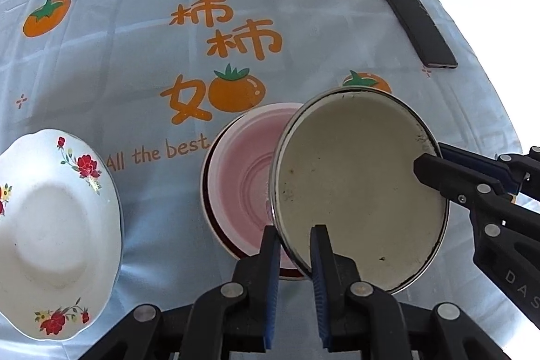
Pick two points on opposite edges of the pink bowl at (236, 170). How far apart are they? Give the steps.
Actual size ≈ 9.8 cm
Edge pixels: (225, 246), (259, 107)
Size in the image = √((259 − 225)² + (246 − 107)²) = 143 px
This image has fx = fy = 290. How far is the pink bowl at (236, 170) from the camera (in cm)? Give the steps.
Distance = focal length × actual size / size in the image = 290 × 9.8 / 143 = 19.9 cm
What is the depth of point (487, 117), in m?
0.355
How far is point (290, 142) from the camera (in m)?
0.144
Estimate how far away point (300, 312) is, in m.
0.218
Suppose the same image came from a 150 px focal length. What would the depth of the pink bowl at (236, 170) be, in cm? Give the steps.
Distance = focal length × actual size / size in the image = 150 × 9.8 / 143 = 10.3 cm
